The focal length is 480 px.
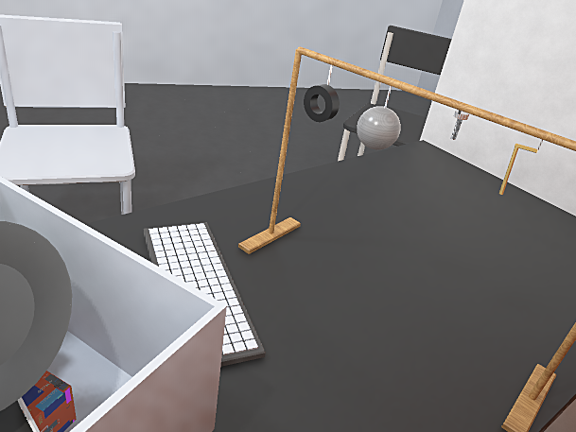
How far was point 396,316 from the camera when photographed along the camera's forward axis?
0.864 meters

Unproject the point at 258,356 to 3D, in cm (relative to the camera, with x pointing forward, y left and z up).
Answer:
(73.2, 4.5, -21.5)

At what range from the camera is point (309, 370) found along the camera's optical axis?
73.4 centimetres

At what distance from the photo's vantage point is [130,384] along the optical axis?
16.27 inches

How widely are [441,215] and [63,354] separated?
2.914ft

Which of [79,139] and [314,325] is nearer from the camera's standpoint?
[314,325]

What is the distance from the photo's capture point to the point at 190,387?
512 millimetres

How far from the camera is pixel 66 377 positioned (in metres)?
0.654

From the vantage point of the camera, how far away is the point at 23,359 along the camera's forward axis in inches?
19.65

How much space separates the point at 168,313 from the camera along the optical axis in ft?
1.832

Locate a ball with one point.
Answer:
(378,128)

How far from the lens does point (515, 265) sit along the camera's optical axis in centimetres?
105.7

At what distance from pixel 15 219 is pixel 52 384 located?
24.2 centimetres

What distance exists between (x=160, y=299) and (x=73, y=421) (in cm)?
20.9

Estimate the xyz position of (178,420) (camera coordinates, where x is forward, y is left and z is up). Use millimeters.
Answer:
(518, 119, -221)

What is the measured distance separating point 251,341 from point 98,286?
24.7 centimetres
